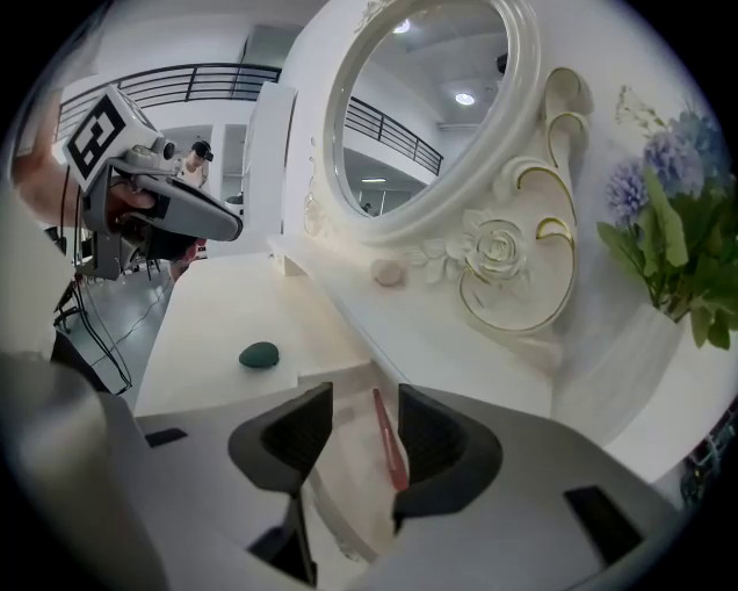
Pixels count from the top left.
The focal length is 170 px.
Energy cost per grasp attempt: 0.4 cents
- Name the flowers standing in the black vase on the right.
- The vase on the right is white, not black, and it holds blue and purple flowers whose exact kind I can't be sure of.
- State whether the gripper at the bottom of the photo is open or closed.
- It is open.
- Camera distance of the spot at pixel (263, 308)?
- The spot at pixel (263, 308) appears at a camera distance of 13 in.
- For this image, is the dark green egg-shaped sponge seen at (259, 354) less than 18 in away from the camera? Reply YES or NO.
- YES
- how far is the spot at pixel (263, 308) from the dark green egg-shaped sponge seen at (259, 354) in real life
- The Euclidean distance from the dark green egg-shaped sponge seen at (259, 354) to the spot at pixel (263, 308) measures 5 in.
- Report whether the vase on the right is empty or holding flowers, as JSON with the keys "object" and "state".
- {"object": "vase", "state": "holding flowers"}
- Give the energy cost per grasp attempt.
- 0.4 cents
